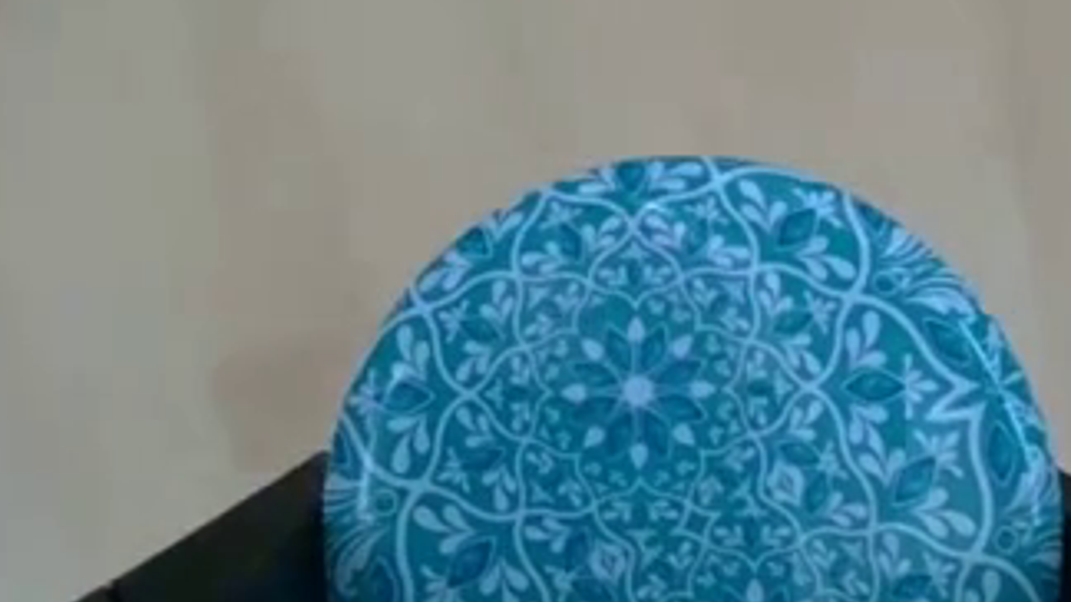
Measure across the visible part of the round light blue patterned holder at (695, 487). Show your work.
Physical size ≈ 5.9 cm
Edge pixels: (328, 537), (1059, 537)
Size in the image = 1059 - 328 = 731 px
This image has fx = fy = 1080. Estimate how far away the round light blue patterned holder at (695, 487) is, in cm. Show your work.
Distance = focal length * physical size / size in the image = 1080 * 5.9 / 731 = 8.7 cm
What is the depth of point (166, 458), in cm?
29.0
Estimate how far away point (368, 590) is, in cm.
8.5
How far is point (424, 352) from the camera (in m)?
0.087
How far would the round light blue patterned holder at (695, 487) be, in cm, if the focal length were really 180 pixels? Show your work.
Distance = focal length * physical size / size in the image = 180 * 5.9 / 731 = 1.5 cm
